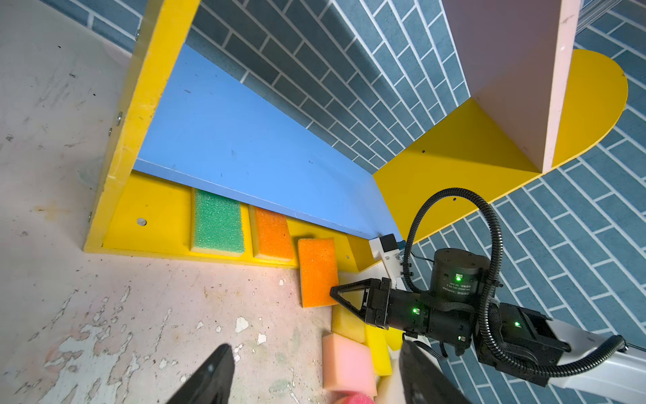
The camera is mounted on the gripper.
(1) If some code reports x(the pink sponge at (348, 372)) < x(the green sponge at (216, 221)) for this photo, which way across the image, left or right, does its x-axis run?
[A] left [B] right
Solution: A
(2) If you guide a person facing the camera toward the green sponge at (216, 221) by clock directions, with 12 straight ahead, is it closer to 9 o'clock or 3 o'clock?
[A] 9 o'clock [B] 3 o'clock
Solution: B
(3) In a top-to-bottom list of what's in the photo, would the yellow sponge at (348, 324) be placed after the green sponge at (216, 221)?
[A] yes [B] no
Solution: A
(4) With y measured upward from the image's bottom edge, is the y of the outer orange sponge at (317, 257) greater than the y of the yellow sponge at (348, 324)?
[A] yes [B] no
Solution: A
